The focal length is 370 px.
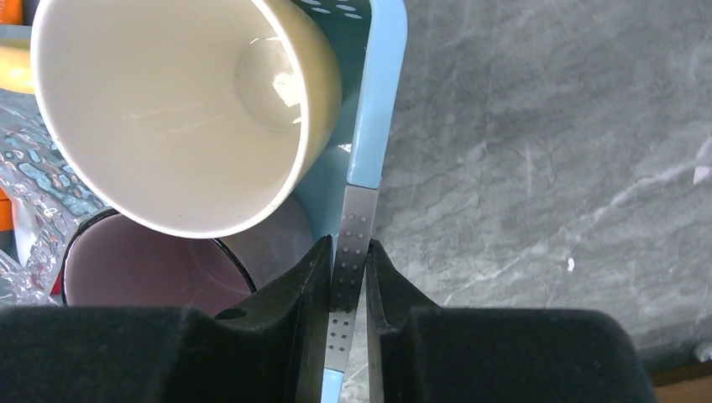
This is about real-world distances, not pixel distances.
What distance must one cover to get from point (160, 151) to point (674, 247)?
0.819 ft

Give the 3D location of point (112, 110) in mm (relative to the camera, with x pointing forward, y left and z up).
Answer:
(123, 85, 30)

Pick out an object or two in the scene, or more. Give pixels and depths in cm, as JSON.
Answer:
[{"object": "blue basket", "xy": [378, 101], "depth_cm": 10.4}]

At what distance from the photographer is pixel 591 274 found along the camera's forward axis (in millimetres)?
203

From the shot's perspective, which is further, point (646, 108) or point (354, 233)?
point (646, 108)

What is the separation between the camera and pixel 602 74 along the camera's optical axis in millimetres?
172

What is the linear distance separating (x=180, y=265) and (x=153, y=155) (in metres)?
0.05

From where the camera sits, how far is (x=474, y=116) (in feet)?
0.61

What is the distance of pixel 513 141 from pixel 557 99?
0.092 ft

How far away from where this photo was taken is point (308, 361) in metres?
0.08

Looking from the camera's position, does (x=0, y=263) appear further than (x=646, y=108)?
Yes

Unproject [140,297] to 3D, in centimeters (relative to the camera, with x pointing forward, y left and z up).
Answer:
(16.1, 9.9, -4.4)

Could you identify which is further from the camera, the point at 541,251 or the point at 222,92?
the point at 541,251

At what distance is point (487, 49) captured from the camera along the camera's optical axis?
17.6 cm

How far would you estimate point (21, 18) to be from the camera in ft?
0.64

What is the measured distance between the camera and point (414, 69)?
0.18m

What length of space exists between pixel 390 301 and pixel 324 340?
0.04 m

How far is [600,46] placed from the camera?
0.17 m
